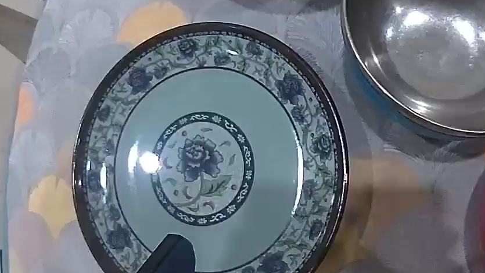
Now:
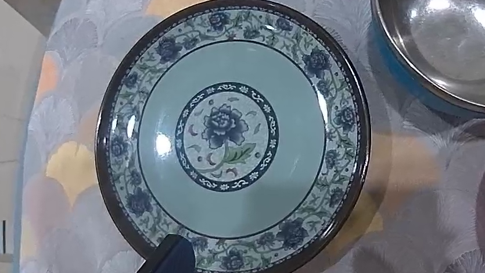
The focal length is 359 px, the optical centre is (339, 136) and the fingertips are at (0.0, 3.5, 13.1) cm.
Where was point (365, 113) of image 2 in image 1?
[341, 141]
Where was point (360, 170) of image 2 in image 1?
[338, 200]
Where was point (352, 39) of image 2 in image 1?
[327, 60]
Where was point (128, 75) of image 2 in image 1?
[100, 108]
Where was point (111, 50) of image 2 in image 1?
[84, 81]
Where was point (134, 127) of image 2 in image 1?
[110, 162]
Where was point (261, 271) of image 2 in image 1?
out of view
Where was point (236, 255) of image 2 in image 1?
out of view
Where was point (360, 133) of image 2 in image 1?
[337, 161]
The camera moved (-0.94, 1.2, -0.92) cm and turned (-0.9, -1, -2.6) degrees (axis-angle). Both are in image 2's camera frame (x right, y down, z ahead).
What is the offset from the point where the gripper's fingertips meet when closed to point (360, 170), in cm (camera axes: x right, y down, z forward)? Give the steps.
Match in image 1: (338, 200)
Lens distortion: small
Without the rotation = (338, 200) rotated by (0.9, 1, 2.6) degrees = (341, 194)
Parallax in y = 194 - 170 = 24 px
Pixels from centre = 194 - 136 = 58 px
Depth = (focal length × move down - pixels from centre × move ahead) / parallax = (359 × 1.2 - 58 × (-0.92)) / 24 = (430.8 - (-53.36)) / 24 = 484.16 / 24 = 20.2 cm
Right of the camera = (x - centre x) × depth / focal length = (360 - 339) × 20.2 / 359 = 1.2 cm
Down from the camera = (y - centre y) × depth / focal length = (170 - 136) × 20.2 / 359 = 1.9 cm
Offset = (right, down, depth) - fingertips = (1.2, 1.9, 20.2) - (0.0, 3.5, 13.1) = (1.2, -1.6, 7.1) cm
Would the fingertips close on that exact spot? no
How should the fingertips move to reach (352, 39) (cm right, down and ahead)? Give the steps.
Match in image 1: (327, 60)
Lens distortion: small
Without the rotation = (327, 60) rotated by (0.9, 1, 2.6) degrees = (337, 54)
Parallax in x = 337 - 352 = -15 px
Pixels from centre = 337 - 339 = -2 px
Depth = (focal length × move right - pixels from centre × move ahead) / parallax = (359 × (-0.94) - (-2) × (-0.92)) / (-15) = (-337.46 - 1.84) / (-15) = -339.3 / (-15) = 22.6 cm
Right of the camera = (x - centre x) × depth / focal length = (352 - 339) × 22.6 / 359 = 0.8 cm
Down from the camera = (y - centre y) × depth / focal length = (39 - 136) × 22.6 / 359 = -6.1 cm
Offset = (right, down, depth) - fingertips = (0.8, -6.1, 22.6) - (0.0, 3.5, 13.1) = (0.8, -9.6, 9.5) cm
Would the fingertips close on that exact spot? no
